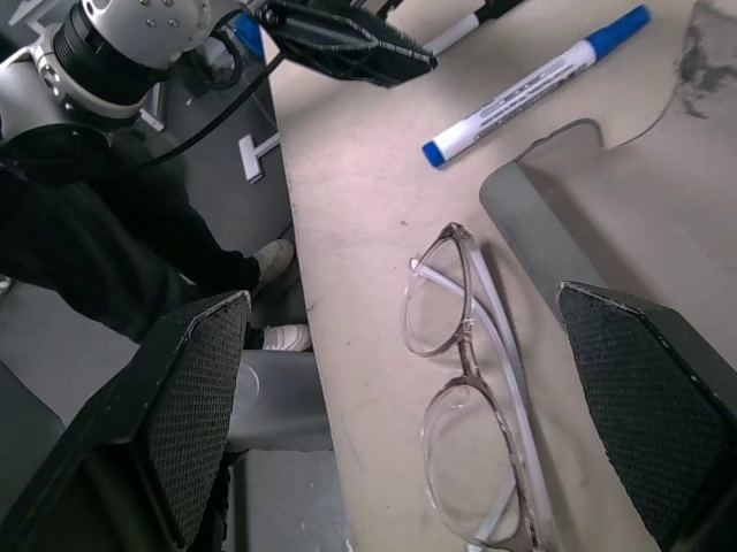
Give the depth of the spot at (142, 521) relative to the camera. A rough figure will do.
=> about 6cm
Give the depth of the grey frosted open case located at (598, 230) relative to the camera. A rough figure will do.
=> about 18cm
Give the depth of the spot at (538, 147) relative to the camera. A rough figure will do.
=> about 21cm
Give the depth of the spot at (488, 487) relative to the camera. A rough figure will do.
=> about 16cm
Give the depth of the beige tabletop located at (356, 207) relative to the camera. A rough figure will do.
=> about 27cm
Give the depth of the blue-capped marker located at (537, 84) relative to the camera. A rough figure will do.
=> about 24cm
